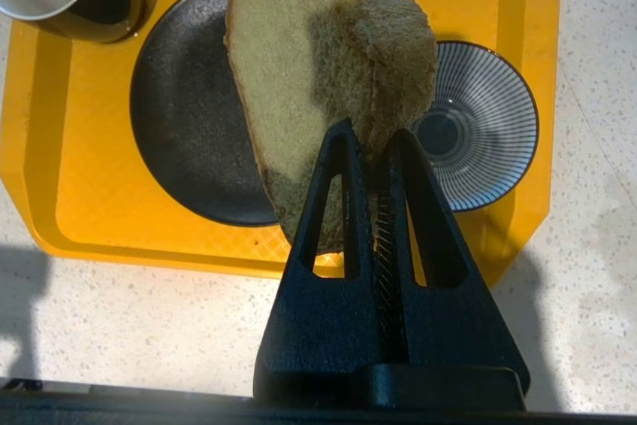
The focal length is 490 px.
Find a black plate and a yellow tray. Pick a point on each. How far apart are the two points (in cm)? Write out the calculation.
Black plate: at (190, 131), depth ~ 39.5 cm
Yellow tray: at (100, 214), depth ~ 40.8 cm
Offset across the image ~ 10.5 cm
Depth offset = 40.8 - 39.5 = 1.3 cm
Total distance = sqrt(offset across the image**2 + depth offset**2) = sqrt(10.5**2 + 1.3**2) = 10.6 cm
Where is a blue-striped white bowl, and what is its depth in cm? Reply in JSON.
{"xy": [478, 127], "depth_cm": 36.9}
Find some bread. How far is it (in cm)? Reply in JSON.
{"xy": [330, 43], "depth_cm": 13.1}
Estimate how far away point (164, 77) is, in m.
0.397
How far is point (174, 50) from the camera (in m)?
0.397
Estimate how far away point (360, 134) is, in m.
0.122
